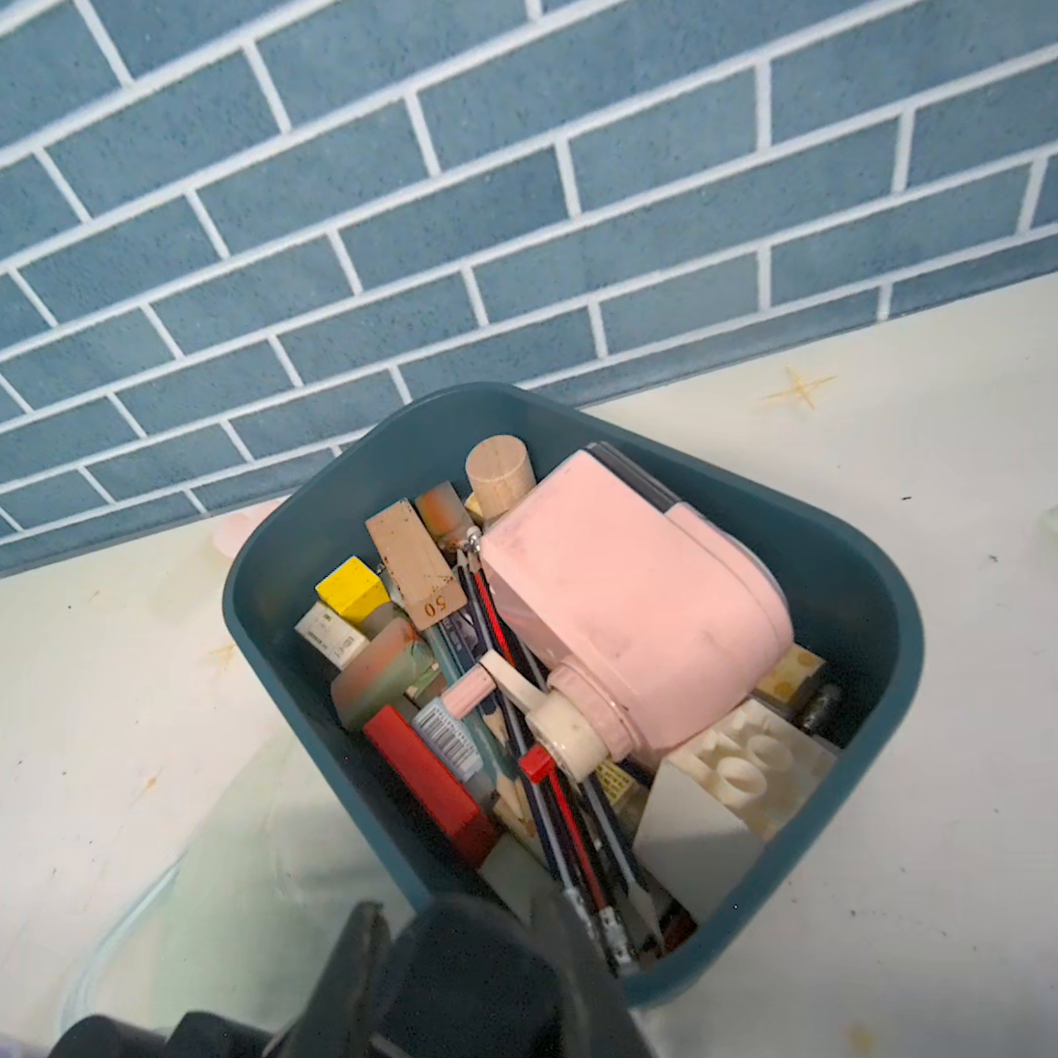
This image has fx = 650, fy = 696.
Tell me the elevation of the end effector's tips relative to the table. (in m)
0.141
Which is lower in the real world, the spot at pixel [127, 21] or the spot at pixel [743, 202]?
spot at pixel [743, 202]
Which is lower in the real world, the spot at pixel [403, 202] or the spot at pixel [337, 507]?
spot at pixel [337, 507]
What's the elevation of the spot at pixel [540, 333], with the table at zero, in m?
0.038
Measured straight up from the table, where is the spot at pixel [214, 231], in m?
0.150
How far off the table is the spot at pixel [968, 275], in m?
0.000
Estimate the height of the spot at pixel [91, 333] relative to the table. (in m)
0.126
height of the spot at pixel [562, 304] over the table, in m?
0.051
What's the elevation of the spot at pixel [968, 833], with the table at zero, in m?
0.000
